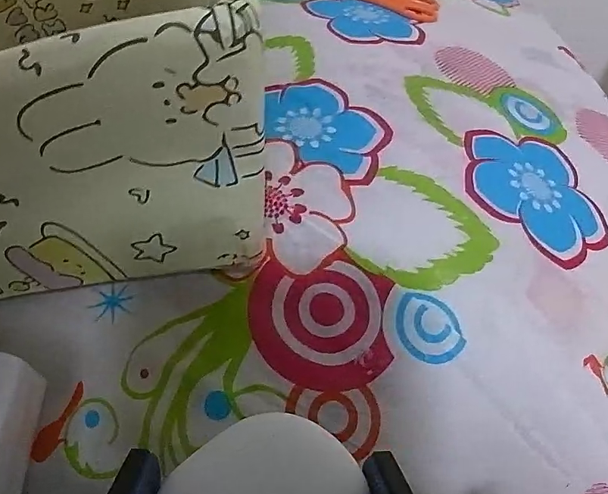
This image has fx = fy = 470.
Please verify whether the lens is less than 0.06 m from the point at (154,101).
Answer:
No.
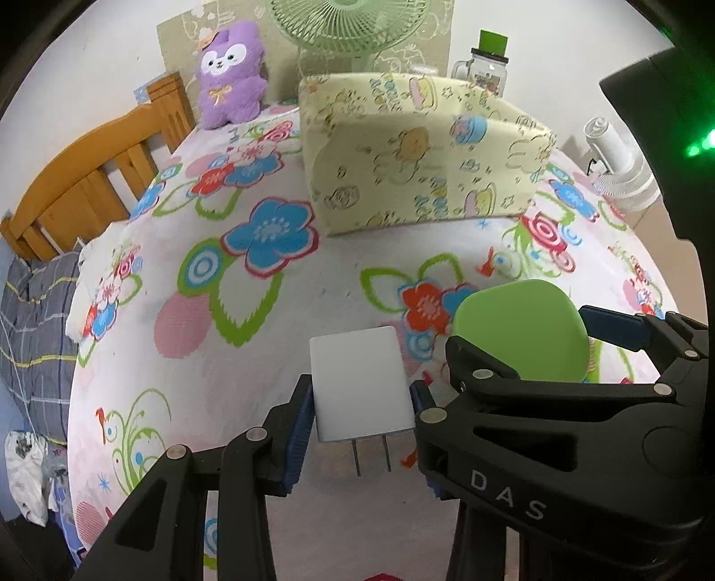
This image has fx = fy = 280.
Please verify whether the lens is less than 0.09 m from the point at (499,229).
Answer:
No.
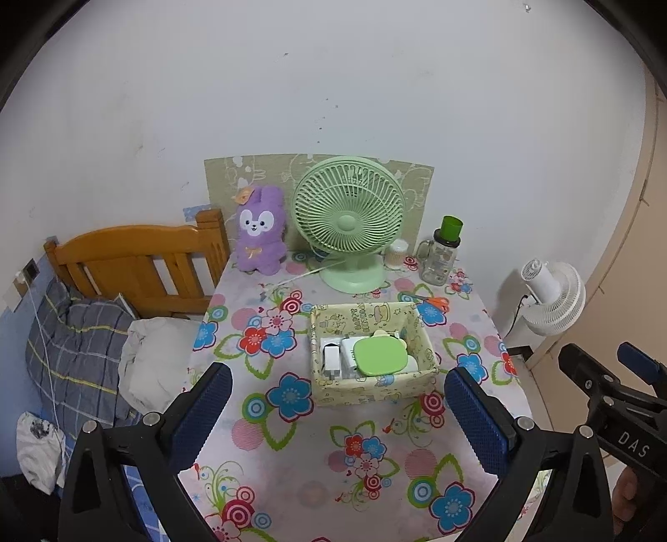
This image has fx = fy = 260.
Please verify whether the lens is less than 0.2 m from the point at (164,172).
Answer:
No.
